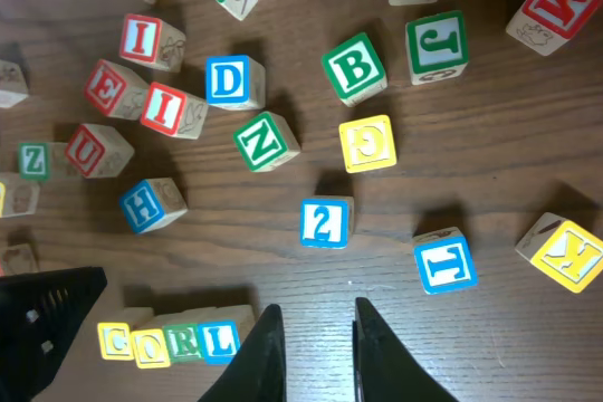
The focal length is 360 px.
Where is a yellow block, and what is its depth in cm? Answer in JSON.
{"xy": [367, 134], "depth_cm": 21.3}
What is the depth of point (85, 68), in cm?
29.5
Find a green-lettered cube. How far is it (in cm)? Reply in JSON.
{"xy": [437, 45], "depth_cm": 20.0}
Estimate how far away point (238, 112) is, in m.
0.264
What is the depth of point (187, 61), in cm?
27.1
